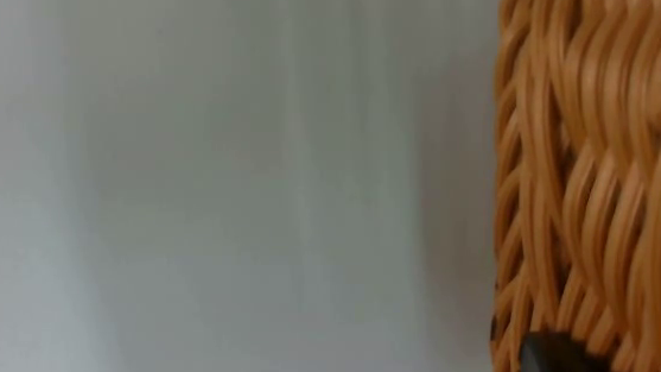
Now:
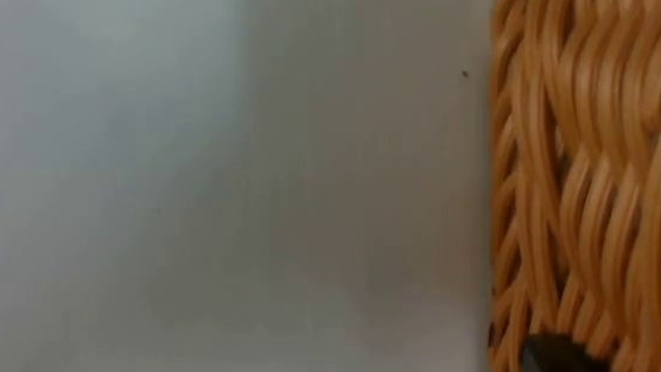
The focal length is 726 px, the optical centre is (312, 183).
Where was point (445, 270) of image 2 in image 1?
[434, 110]
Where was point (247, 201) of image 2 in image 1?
[300, 53]
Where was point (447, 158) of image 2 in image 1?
[431, 31]
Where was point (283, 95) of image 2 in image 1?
out of view
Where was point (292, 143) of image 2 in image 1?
[327, 15]
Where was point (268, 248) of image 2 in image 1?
[315, 86]
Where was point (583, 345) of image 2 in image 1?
on the gripper
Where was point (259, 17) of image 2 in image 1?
out of view
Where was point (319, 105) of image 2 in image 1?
out of view
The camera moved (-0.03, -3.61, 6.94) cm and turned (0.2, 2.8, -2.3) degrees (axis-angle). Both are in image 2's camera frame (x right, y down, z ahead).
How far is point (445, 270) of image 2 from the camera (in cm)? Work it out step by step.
Match in image 1: (434, 110)
Lens distortion: small
With the camera's turn undone = (434, 110) rotated by (-0.2, -2.8, 2.3) degrees = (401, 117)
Parallax in y = 117 - 270 = -153 px
Pixels from centre = 117 - 183 = -66 px
Depth = (focal length * move down - pixels from centre * move ahead) / parallax = (726 * (-3.61) - (-66) * 6.94) / (-153) = (-2620.86 - (-458.04)) / (-153) = -2162.82 / (-153) = 14.1 cm
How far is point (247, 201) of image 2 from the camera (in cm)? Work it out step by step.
Match in image 1: (300, 53)
Lens distortion: small
With the camera's turn undone = (300, 53) rotated by (-0.2, -2.8, 2.3) degrees = (270, 54)
Parallax in y = 54 - 201 = -147 px
Pixels from centre = 54 - 183 = -129 px
Depth = (focal length * move down - pixels from centre * move ahead) / parallax = (726 * (-3.61) - (-129) * 6.94) / (-147) = (-2620.86 - (-895.26)) / (-147) = -1725.6 / (-147) = 11.7 cm
